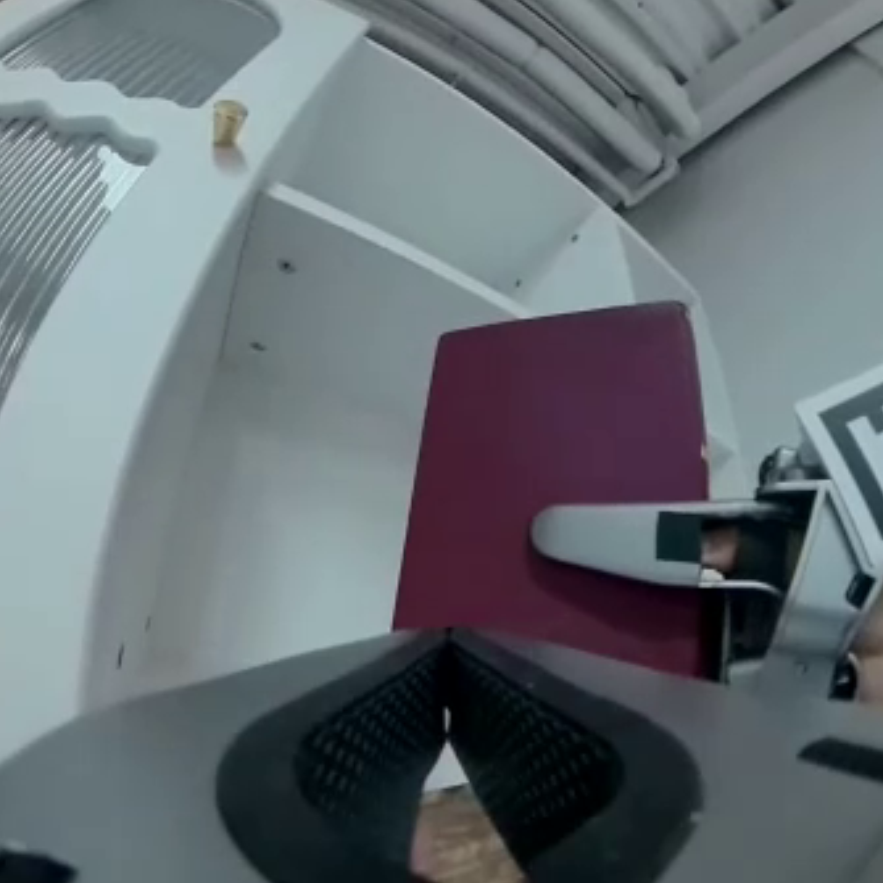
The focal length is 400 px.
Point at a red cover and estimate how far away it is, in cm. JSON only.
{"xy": [570, 420], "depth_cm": 19.9}
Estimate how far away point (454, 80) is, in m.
0.834
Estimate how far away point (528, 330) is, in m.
0.228
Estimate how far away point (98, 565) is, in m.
0.111
